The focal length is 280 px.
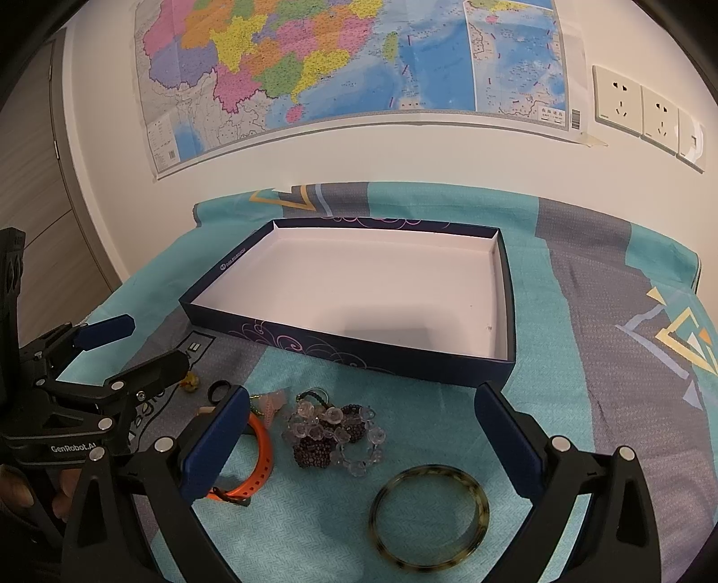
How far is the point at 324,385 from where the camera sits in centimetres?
18.6

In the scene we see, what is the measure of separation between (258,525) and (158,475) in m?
0.103

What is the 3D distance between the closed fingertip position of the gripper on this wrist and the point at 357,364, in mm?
61

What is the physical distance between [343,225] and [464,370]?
241 millimetres

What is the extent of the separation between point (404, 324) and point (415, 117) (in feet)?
0.973

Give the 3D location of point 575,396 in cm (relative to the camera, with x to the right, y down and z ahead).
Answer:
(15.0, 6.0, 14.2)

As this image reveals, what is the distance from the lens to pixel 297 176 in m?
0.435

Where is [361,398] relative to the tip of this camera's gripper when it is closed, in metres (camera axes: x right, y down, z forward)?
(0.000, 0.022, 0.045)

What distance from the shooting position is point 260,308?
25.9cm

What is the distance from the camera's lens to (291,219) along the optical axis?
355 mm

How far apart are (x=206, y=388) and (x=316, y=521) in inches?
5.42

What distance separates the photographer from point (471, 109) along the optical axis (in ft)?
0.895

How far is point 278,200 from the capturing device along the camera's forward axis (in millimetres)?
457

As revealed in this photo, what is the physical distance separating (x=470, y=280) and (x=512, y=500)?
0.647ft

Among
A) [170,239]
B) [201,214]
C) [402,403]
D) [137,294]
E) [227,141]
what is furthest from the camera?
[170,239]

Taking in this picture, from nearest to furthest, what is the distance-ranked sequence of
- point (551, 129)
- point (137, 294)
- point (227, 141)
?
1. point (551, 129)
2. point (137, 294)
3. point (227, 141)

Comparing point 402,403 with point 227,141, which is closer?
point 402,403

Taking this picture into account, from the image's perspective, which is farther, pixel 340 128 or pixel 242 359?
pixel 340 128

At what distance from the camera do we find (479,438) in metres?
0.140

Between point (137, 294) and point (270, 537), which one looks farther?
point (137, 294)

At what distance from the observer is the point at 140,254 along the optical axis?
853 millimetres

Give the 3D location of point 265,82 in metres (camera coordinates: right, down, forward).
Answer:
(-0.160, -0.384, 0.324)

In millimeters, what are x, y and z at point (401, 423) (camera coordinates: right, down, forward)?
(25, 69, 157)

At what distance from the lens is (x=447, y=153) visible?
1.080 ft

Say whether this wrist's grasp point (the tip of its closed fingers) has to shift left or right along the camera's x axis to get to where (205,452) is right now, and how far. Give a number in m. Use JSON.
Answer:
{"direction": "left", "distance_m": 0.048}

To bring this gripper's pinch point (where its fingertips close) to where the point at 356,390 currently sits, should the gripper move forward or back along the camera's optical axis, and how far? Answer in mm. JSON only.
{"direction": "forward", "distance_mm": 51}

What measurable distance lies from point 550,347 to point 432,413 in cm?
11.2
